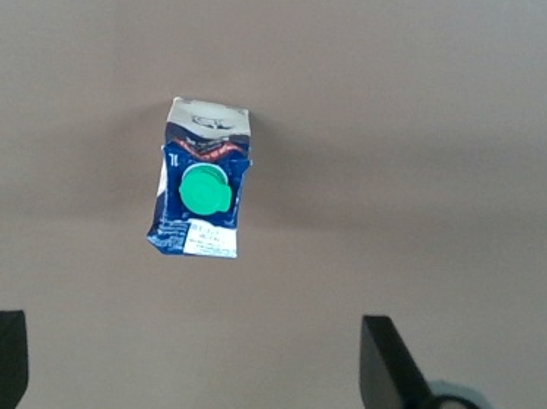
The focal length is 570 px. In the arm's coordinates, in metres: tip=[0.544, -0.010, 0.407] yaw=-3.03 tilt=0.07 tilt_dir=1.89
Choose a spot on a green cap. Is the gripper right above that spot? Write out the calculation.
Green cap: at (206, 189)
Spot straight below the gripper: (215, 120)
Offset right in the image ≈ -0.005 m
Offset up in the image ≈ -0.024 m
Image right, in the arm's axes = (cos(yaw), sin(yaw)) = (cos(-3.03), sin(-3.03)) = (-0.994, -0.111)
Image up, in the arm's axes = (-sin(yaw), cos(yaw)) = (0.111, -0.994)
Move = offset right × image right + offset up × image up = -0.005 × (-0.994, -0.111) + (-0.024) × (0.111, -0.994) = (0.002, 0.024) m
Target = tip + move = (0.544, -0.010) + (0.002, 0.024) = (0.546, 0.014) m
Length of the move = √(0.002² + 0.024²) = 0.024 m
Lined up (within 0.02 m)? 0.024 ≥ 0.02, so no
